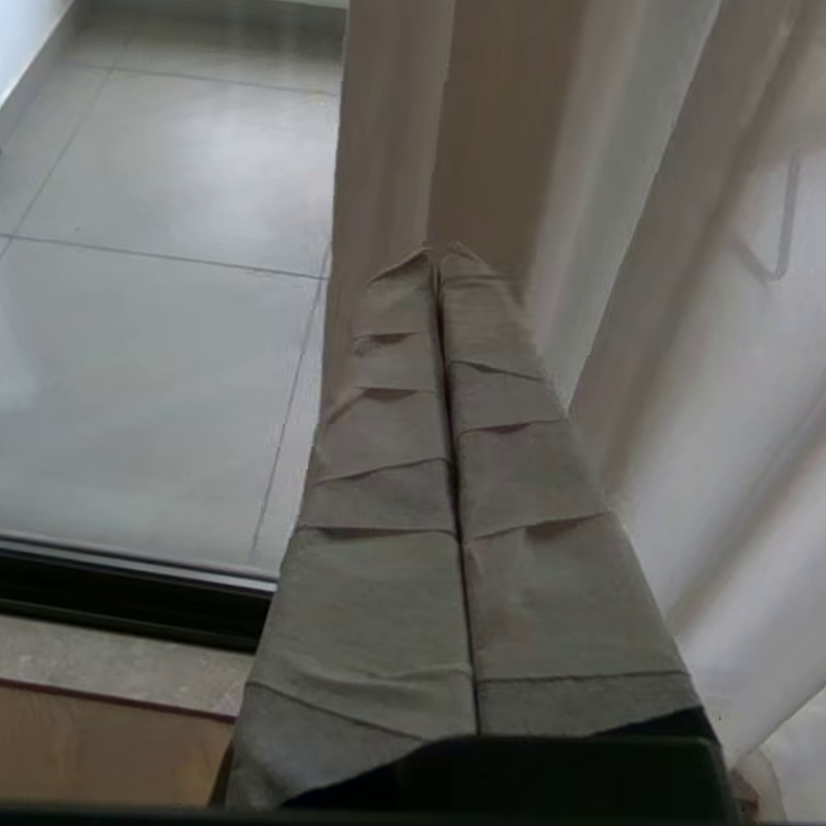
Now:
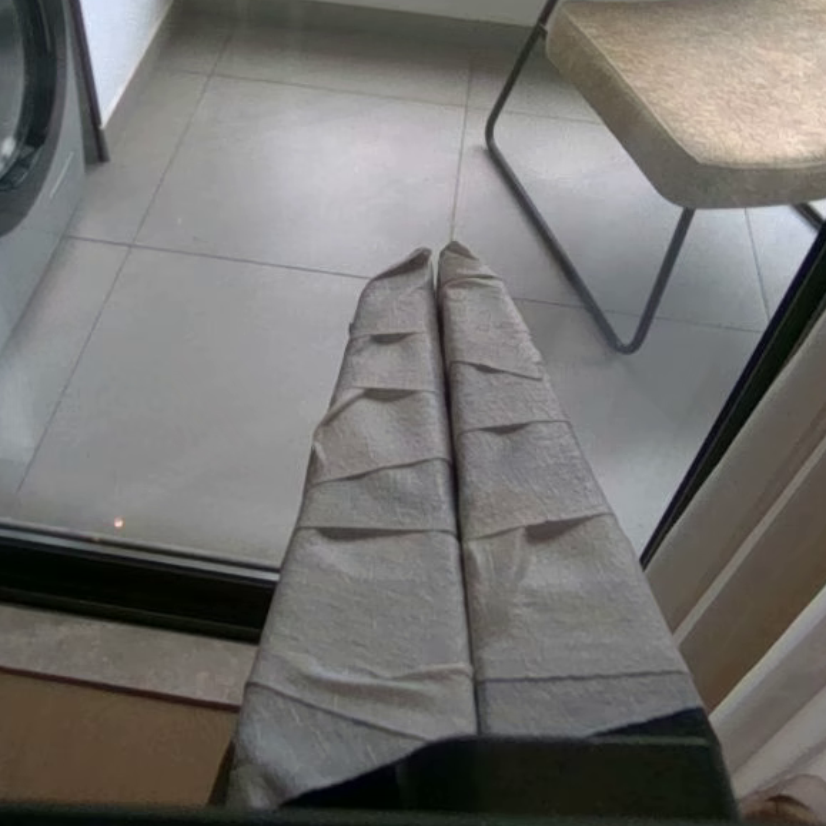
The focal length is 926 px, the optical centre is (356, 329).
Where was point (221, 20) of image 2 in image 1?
[126, 15]
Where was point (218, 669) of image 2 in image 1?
[46, 657]
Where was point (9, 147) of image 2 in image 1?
out of view
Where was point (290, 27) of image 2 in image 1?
[195, 22]
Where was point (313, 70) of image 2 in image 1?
[214, 64]
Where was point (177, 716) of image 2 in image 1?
out of view
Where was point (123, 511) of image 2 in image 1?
out of view
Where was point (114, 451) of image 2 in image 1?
out of view
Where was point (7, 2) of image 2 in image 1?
out of view
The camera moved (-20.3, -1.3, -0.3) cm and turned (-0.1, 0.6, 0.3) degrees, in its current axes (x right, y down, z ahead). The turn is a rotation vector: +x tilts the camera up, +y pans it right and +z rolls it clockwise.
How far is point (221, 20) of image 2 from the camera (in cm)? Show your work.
Same point in image 1: (126, 15)
Lens distortion: small
With the camera's turn undone = (126, 15) rotated by (0.1, -0.6, -0.3) degrees = (114, 14)
Shift in x = 114 - 221 = -107 px
Pixels from centre = 114 - 356 = -242 px
Depth = (focal length × move right - pixels from centre × move ahead) / shift = (926 × (-20.3) - (-242) × (-0.3)) / (-107) = (-18797.8 - 72.6) / (-107) = -18870.4 / (-107) = 176.4 cm
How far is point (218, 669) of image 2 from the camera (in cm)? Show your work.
Same point in image 1: (46, 657)
Lens distortion: small
With the camera's turn undone = (46, 657) rotated by (0.1, -0.6, -0.3) degrees = (37, 658)
Shift in x = 37 - 218 = -181 px
Pixels from centre = 37 - 356 = -319 px
Depth = (focal length × move right - pixels from centre × move ahead) / shift = (926 × (-20.3) - (-319) × (-0.3)) / (-181) = (-18797.8 - 95.7) / (-181) = -18893.5 / (-181) = 104.4 cm
